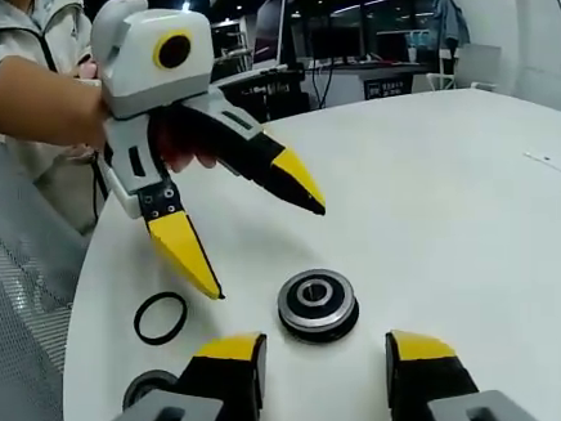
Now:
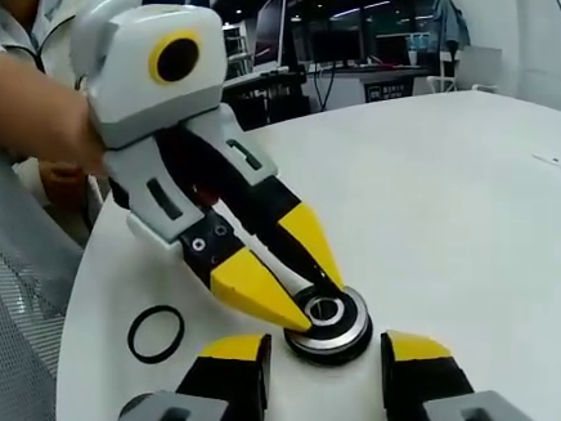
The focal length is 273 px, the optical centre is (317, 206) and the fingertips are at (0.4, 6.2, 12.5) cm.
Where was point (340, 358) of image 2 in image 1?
[327, 336]
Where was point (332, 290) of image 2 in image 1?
[322, 275]
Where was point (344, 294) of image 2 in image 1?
[333, 279]
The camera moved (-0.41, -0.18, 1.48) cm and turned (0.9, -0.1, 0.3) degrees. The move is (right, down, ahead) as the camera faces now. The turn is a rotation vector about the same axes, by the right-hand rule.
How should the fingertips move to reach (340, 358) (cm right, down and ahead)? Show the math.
In image 1: (327, 336)
Lens distortion: too large to triangulate
Depth by eye ≈ 11.3 cm
Right of the camera ≈ 1.1 cm
Down from the camera ≈ 7.1 cm
Offset = (right, down, depth) − fingertips = (1.1, 7.1, 11.3) − (0.4, 6.2, 12.5) = (0.7, 0.9, -1.2) cm
Would closing now pinch that exact spot? yes
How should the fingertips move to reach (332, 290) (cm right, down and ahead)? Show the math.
In image 1: (322, 275)
Lens distortion: too large to triangulate
Depth by eye ≈ 13.2 cm
Right of the camera ≈ 0.8 cm
Down from the camera ≈ 4.2 cm
Offset = (right, down, depth) − fingertips = (0.8, 4.2, 13.2) − (0.4, 6.2, 12.5) = (0.4, -2.0, 0.7) cm
Would closing now pinch that exact spot? no
